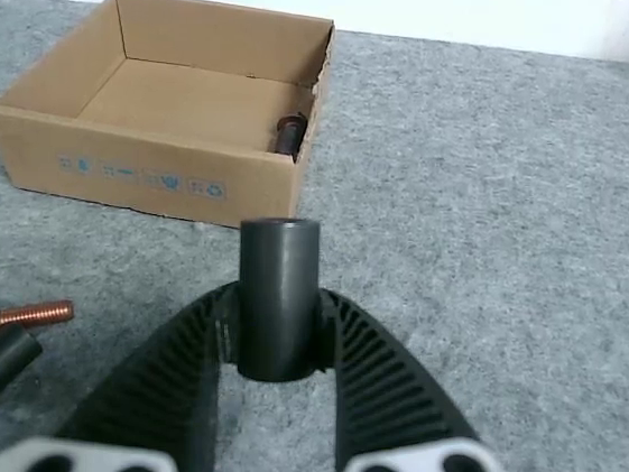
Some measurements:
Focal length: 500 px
The dark sleeve is roughly 20 millimetres across.
The dark sleeve appears at a camera distance of 115 millimetres.
In real life, the dark sleeve is about 37 millimetres long.
